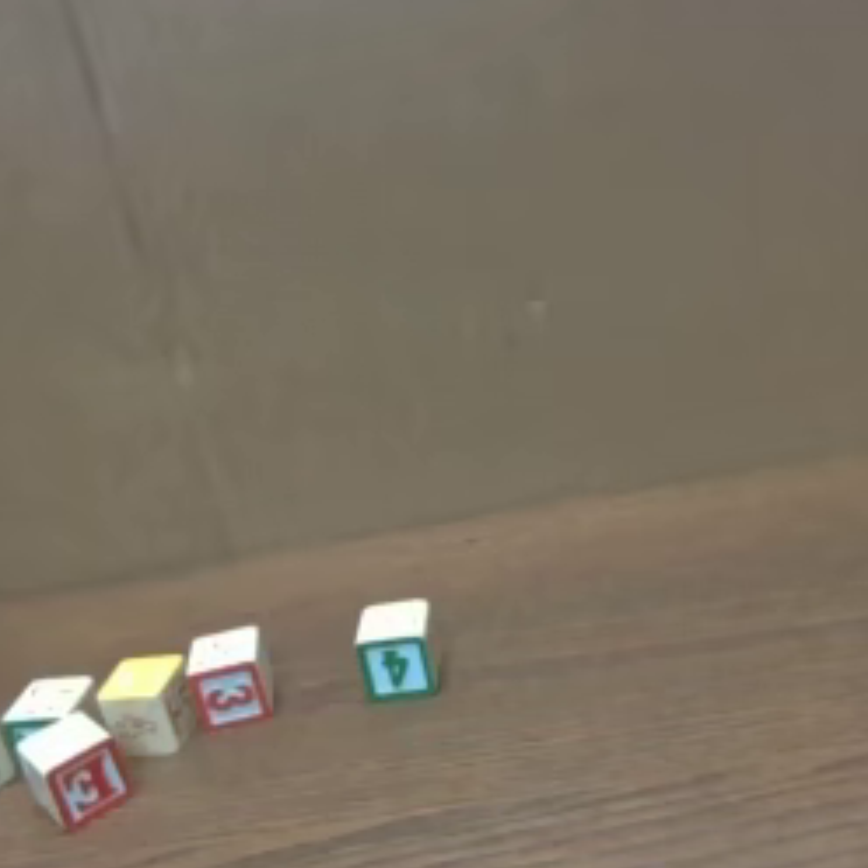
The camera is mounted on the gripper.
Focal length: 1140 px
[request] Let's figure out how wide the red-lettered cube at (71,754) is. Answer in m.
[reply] About 0.03 m.
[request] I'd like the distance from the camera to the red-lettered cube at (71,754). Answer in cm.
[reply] About 44 cm.
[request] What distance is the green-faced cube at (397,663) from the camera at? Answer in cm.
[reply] About 48 cm.
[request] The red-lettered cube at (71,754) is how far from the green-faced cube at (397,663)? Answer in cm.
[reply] About 13 cm.
